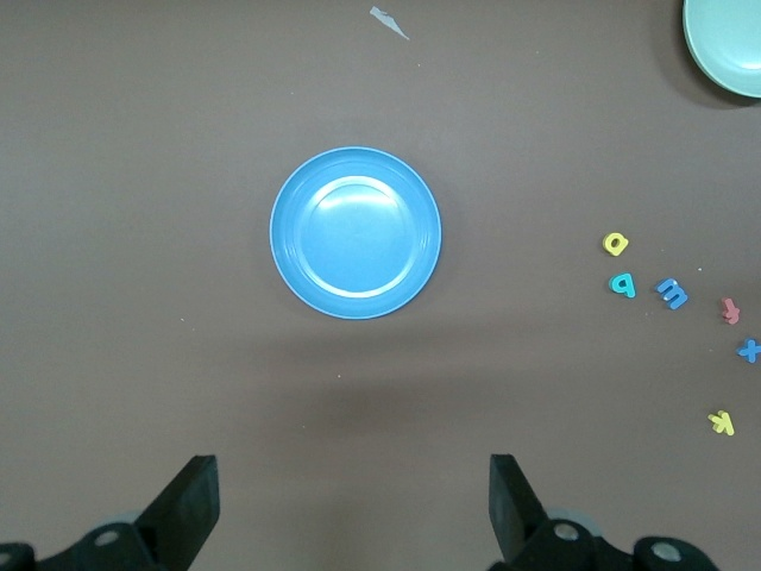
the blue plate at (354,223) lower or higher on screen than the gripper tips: higher
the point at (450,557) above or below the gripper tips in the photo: below
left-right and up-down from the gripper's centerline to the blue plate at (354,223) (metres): 0.025 left and 0.108 up
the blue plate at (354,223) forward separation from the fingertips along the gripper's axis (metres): 0.395
